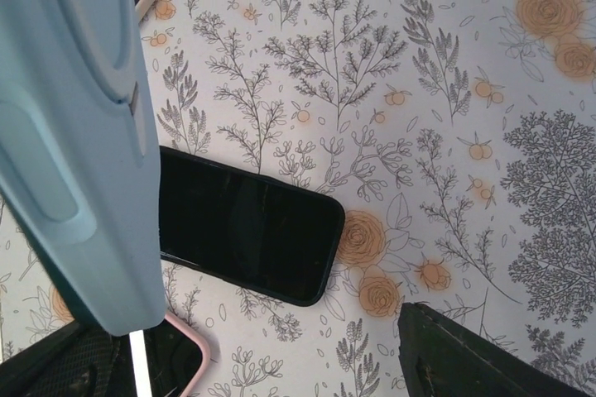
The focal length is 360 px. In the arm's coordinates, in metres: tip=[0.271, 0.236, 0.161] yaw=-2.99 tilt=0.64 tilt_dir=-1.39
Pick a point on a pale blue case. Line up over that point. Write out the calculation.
Pale blue case: at (31, 64)
Going straight down, the gripper lands at: (266, 296)
Offset right in the picture ≈ -0.024 m
Offset up in the picture ≈ 0.037 m
Picture right, in the arm's axes = (cos(yaw), sin(yaw)) = (cos(-2.99), sin(-2.99)) = (-0.989, -0.151)
Picture up, in the arm's axes = (-sin(yaw), cos(yaw)) = (0.151, -0.989)
Move = offset right × picture right + offset up × picture up = -0.024 × (-0.989, -0.151) + 0.037 × (0.151, -0.989) = (0.029, -0.033) m
Goal = tip + move = (0.271, 0.236) + (0.029, -0.033) = (0.300, 0.203) m
Length of the move = √(0.029² + (-0.033)²) = 0.044 m
Lined up already (within 0.02 m)? 0.044 ≥ 0.02, so no
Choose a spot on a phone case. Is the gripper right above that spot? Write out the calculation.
Phone case: at (173, 260)
Going straight down, the gripper lands at: (266, 296)
Offset right in the picture ≈ -0.064 m
Offset up in the picture ≈ 0.023 m
Picture right, in the arm's axes = (cos(yaw), sin(yaw)) = (cos(-2.99), sin(-2.99)) = (-0.989, -0.151)
Picture up, in the arm's axes = (-sin(yaw), cos(yaw)) = (0.151, -0.989)
Move = offset right × picture right + offset up × picture up = -0.064 × (-0.989, -0.151) + 0.023 × (0.151, -0.989) = (0.067, -0.013) m
Goal = tip + move = (0.271, 0.236) + (0.067, -0.013) = (0.338, 0.223) m
Length of the move = √(0.067² + (-0.013)²) = 0.068 m
Lined up (within 0.02 m)? 0.068 ≥ 0.02, so no
